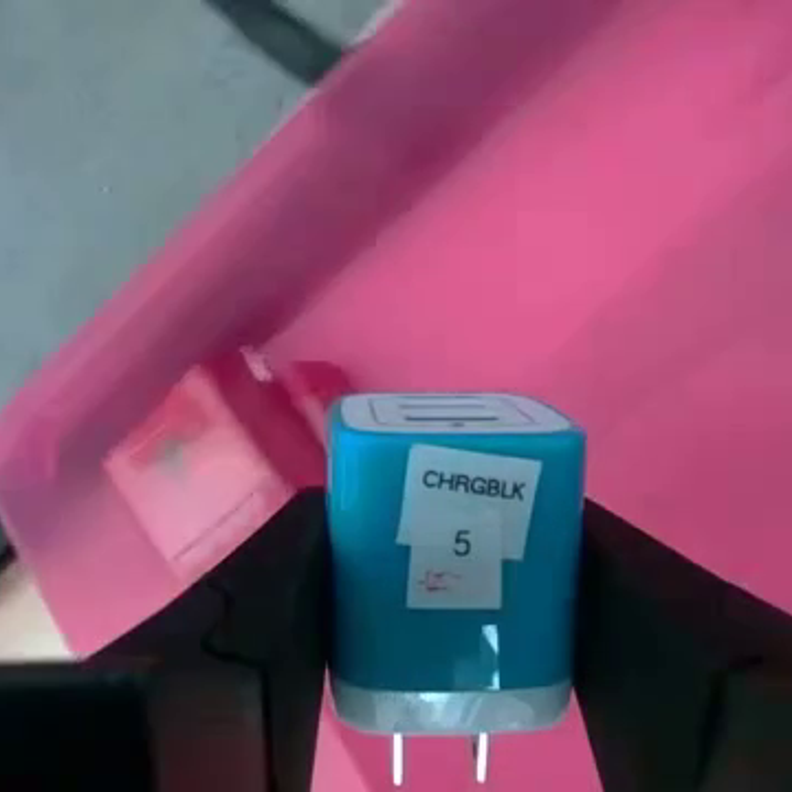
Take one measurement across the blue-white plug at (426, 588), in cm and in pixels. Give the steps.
True size ≈ 2.9 cm
Endpoints: (335, 588), (575, 588)
Size in the image = 575 - 335 = 240 px
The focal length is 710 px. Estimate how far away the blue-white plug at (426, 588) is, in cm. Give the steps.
Depth = focal length · true size / size in the image = 710 · 2.9 / 240 = 8.6 cm
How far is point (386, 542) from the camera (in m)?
0.085
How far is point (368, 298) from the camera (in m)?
0.219
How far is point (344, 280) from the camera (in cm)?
22.1
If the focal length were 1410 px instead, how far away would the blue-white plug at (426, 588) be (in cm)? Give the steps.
Depth = focal length · true size / size in the image = 1410 · 2.9 / 240 = 17.0 cm
